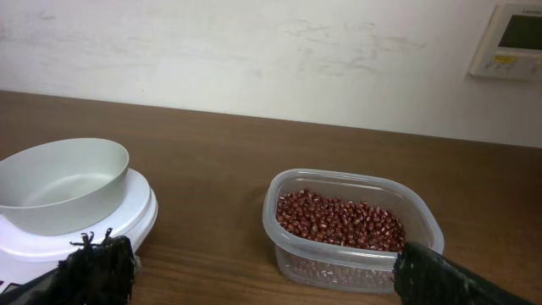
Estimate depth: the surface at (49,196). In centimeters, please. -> 29.7cm
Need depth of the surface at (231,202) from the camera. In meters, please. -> 0.370m
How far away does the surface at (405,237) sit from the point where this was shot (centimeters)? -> 28.4cm
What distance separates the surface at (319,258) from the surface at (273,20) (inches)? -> 18.2in
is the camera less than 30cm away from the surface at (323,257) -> Yes
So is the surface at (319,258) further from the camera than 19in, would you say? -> No
